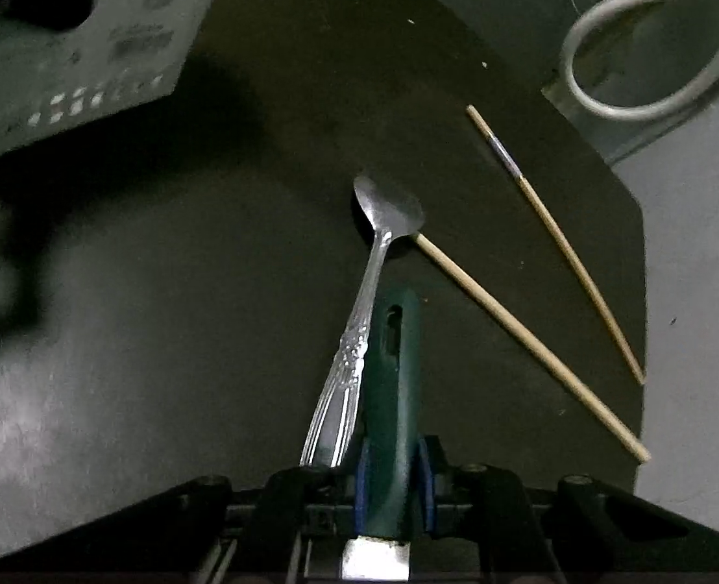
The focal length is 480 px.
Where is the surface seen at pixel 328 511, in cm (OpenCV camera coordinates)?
(-0.7, 4.4, 9.0)

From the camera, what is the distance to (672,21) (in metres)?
0.508

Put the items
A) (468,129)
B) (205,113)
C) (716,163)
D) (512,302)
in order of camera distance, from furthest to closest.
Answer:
(716,163), (468,129), (512,302), (205,113)

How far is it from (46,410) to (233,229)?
0.103 meters

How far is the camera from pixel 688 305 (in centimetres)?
33.0

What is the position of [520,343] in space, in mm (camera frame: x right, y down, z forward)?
(88, 28, 255)

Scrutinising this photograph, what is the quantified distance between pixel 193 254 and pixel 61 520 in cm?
10.8

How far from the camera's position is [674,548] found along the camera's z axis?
5.4 cm

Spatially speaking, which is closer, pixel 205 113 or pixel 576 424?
pixel 205 113

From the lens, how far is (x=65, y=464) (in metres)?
0.122

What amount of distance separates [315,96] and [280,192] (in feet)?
0.274

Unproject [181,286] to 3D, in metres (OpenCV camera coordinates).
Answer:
(-0.066, -0.003, 0.171)

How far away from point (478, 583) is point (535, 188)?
343mm

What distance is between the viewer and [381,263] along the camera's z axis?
0.223 metres

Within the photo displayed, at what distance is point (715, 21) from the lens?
0.432m

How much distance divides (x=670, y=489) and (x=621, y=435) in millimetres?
50

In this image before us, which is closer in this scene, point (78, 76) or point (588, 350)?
point (78, 76)

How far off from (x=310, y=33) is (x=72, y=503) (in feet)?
0.995

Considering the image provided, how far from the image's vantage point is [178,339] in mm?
161

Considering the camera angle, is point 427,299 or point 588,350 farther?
point 588,350

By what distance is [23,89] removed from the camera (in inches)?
5.22

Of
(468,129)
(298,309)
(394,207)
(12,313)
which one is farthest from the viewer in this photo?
(468,129)

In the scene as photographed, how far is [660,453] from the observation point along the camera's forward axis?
0.262 meters
